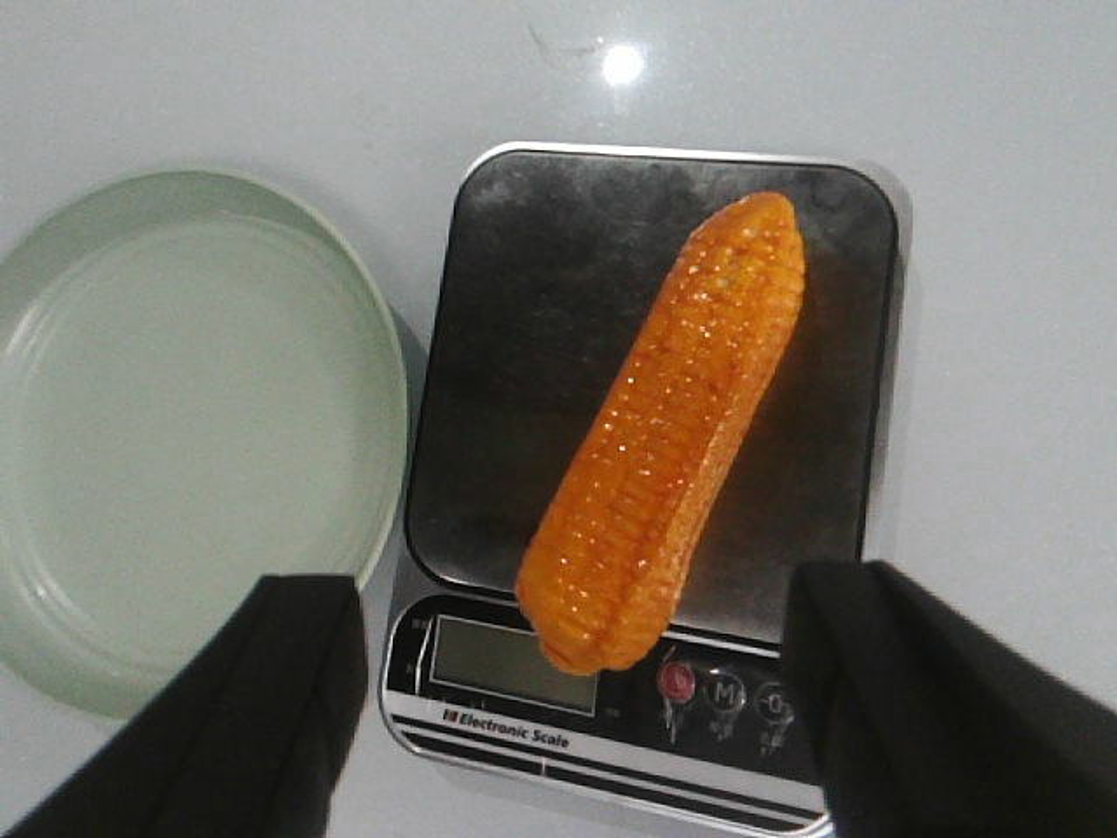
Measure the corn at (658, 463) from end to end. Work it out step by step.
True size ~ 13.3 cm
Opposite edges: (558, 665), (789, 203)
Size in pixels = sqrt((789 - 558)**2 + (665 - 203)**2) = 517 px
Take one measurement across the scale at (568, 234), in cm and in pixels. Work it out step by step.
True size ~ 19.6 cm
Opposite edges: (600, 795), (688, 153)
Size in pixels = sqrt((688 - 600)**2 + (795 - 153)**2) = 648 px
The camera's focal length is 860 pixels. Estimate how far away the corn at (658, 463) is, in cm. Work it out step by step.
Depth = focal length * true size / size in pixels = 860 * 13.3 / 517 = 22.1 cm
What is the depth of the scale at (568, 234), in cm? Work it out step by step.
Depth = focal length * true size / size in pixels = 860 * 19.6 / 648 = 26.0 cm
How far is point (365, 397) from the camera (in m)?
0.306
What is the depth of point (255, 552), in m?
0.310
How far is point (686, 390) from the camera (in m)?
0.215
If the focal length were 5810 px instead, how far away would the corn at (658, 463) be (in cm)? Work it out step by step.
Depth = focal length * true size / size in pixels = 5810 * 13.3 / 517 = 149.5 cm
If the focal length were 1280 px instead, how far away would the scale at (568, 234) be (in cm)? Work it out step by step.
Depth = focal length * true size / size in pixels = 1280 * 19.6 / 648 = 38.7 cm
